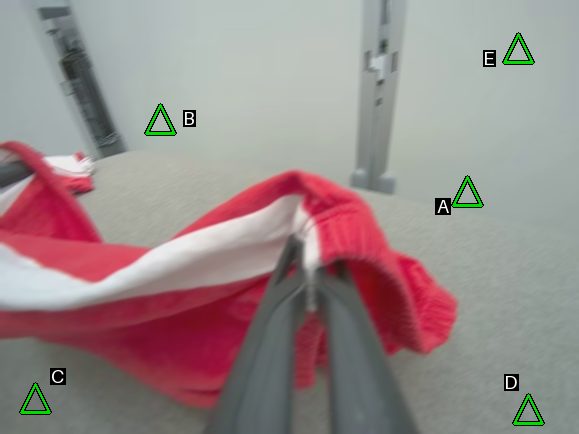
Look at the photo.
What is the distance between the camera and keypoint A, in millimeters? 636 millimeters
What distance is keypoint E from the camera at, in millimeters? 473 millimeters
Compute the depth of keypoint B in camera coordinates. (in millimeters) 1016 millimeters
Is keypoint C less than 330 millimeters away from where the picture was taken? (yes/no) yes
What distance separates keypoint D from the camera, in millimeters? 167 millimeters
